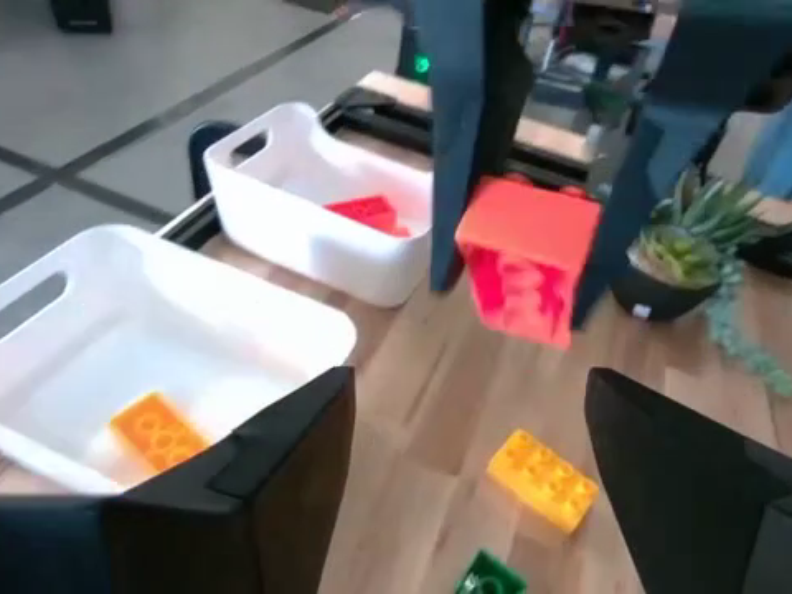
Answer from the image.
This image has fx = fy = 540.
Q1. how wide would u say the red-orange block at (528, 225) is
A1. I'd put it at 3.0 cm.

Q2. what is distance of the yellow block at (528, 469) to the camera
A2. Around 34.1 cm.

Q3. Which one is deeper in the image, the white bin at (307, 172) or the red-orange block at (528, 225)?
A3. The white bin, by depth.

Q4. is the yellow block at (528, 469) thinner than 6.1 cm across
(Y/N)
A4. Y

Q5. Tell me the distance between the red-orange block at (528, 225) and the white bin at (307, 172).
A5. The distance is about 46.9 cm.

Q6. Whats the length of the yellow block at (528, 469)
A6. About 6.5 cm, I think.

